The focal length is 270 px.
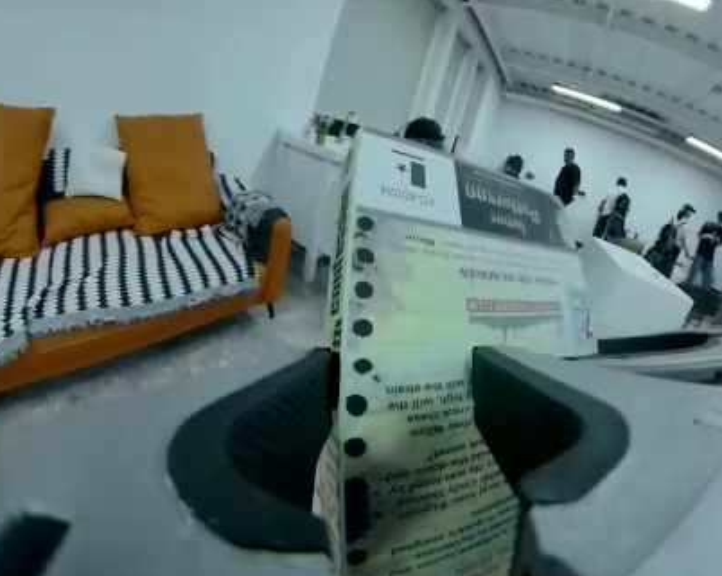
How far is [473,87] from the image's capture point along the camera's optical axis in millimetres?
3340

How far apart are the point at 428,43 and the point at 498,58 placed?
1.770m

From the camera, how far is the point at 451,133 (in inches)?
131.19

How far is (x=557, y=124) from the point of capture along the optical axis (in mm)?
3414

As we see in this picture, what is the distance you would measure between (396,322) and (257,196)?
45.39 inches

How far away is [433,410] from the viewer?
10.2 centimetres

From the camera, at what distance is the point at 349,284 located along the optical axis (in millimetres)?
99

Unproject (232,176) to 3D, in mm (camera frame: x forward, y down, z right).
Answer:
(1242, -525, -662)

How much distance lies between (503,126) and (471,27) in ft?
7.600

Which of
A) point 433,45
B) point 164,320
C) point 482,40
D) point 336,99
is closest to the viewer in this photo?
point 164,320

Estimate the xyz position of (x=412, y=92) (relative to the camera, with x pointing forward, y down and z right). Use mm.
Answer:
(2337, -2063, 499)

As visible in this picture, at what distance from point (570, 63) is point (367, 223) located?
4823mm

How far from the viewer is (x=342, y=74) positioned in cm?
160.6

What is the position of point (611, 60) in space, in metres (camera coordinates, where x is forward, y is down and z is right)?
(1.703, -2.715, 3.147)

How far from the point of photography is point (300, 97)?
139.2 cm

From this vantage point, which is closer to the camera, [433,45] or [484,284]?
[484,284]

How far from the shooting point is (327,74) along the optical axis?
1522mm

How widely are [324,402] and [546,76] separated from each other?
5119mm

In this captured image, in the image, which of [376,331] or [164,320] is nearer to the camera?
[376,331]

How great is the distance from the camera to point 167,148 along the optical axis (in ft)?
3.065

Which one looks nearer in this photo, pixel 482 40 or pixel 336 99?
pixel 336 99

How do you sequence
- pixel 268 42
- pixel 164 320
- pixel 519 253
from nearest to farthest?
pixel 519 253, pixel 164 320, pixel 268 42

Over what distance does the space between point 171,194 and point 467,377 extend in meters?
1.250
